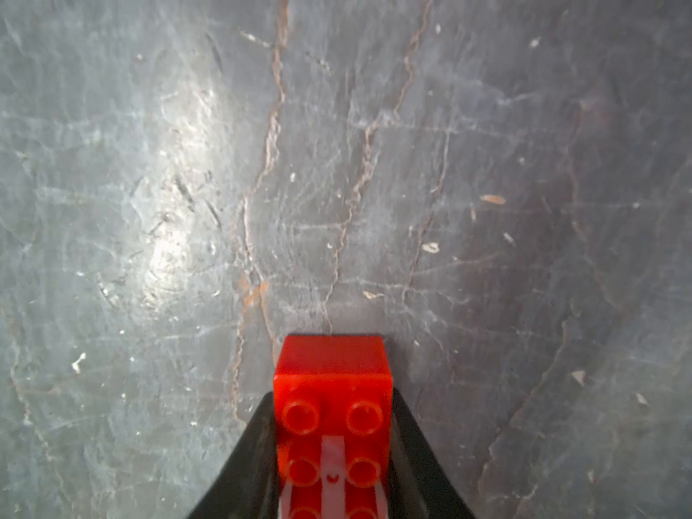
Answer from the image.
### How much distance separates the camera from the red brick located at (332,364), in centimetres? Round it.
8 centimetres

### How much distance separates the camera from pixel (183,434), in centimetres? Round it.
10 centimetres

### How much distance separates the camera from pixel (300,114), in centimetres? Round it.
8 centimetres

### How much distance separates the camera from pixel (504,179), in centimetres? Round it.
8 centimetres

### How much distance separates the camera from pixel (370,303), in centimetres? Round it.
9 centimetres

